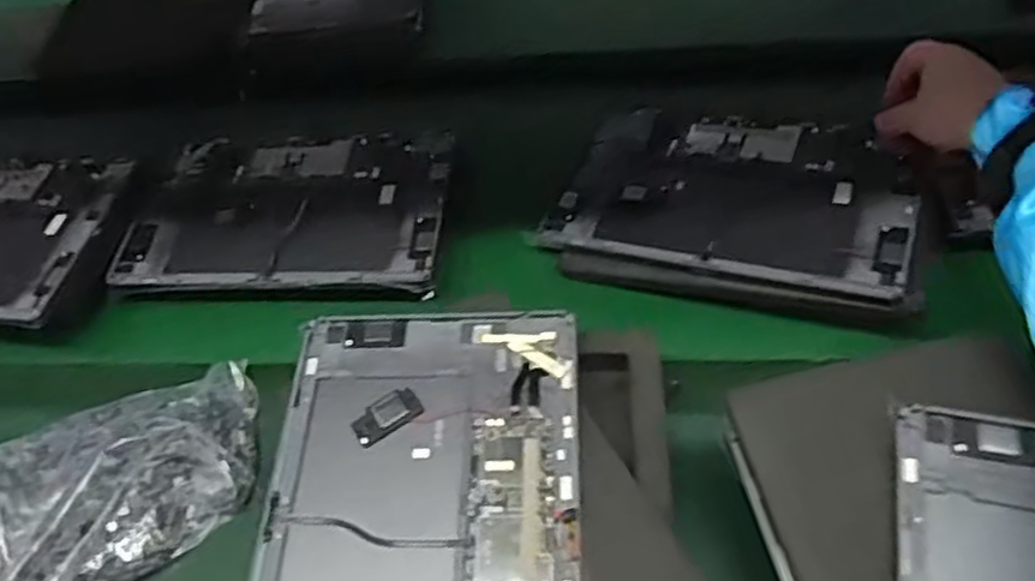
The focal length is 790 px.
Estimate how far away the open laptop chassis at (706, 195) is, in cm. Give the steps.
Edges: (544, 217), (919, 249)
True size ≈ 28.0 cm
Size in pixels = sqrt((919 - 544)^2 + (249 - 217)^2) = 376 px
Distance from the camera = focal length * true size / size in pixels = 790 * 28.0 / 376 = 58.8 cm
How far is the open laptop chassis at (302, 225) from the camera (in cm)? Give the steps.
Edges: (133, 218), (442, 223)
True size ≈ 24.6 cm
Size in pixels = sqrt((442 - 133)^2 + (223 - 218)^2) = 309 px
Distance from the camera = focal length * true size / size in pixels = 790 * 24.6 / 309 = 62.9 cm
